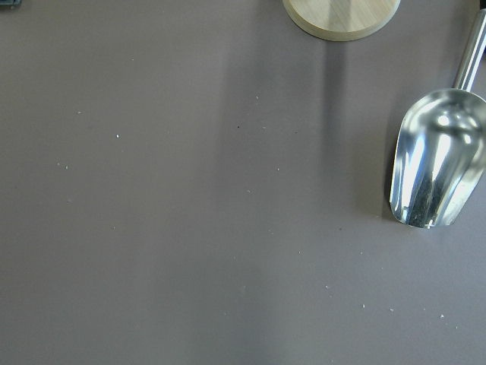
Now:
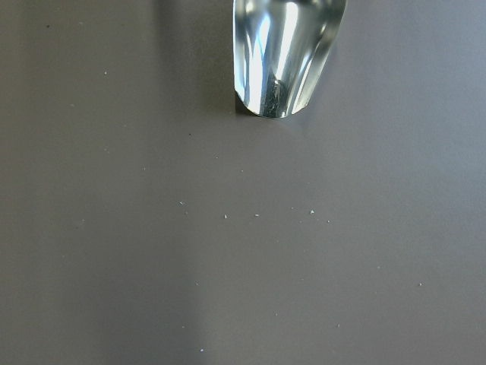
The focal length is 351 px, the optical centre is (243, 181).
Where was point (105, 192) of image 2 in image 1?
[264, 266]
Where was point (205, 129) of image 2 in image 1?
[354, 227]
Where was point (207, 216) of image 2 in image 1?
[347, 302]
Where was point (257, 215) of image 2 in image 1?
[391, 310]
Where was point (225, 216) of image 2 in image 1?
[363, 305]
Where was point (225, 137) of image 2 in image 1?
[371, 236]
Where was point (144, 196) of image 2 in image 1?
[296, 275]
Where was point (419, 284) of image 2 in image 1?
out of view
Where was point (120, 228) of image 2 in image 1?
[273, 299]
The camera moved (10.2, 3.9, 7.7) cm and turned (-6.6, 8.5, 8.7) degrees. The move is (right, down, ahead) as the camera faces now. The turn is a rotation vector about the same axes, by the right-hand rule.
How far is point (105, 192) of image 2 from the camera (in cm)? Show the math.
In image 1: (264, 266)
Lens distortion: small
Without the rotation = (264, 266) rotated by (6.6, -8.5, -8.7) degrees = (221, 224)
Parallax in x = 221 - 105 = 116 px
Pixels from centre = 221 - 243 = -22 px
Depth = (focal length * move right - pixels from centre * move ahead) / parallax = (351 * 10.2 - (-22) * 7.7) / 116 = (3580.2 - (-169.4)) / 116 = 3749.6 / 116 = 32.3 cm
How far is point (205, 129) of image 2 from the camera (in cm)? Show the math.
In image 1: (354, 227)
Lens distortion: small
Without the rotation = (354, 227) rotated by (6.6, -8.5, -8.7) degrees = (301, 173)
Parallax in x = 301 - 205 = 96 px
Pixels from centre = 301 - 243 = 58 px
Depth = (focal length * move right - pixels from centre * move ahead) / parallax = (351 * 10.2 - 58 * 7.7) / 96 = (3580.2 - 446.6) / 96 = 3133.6 / 96 = 32.6 cm
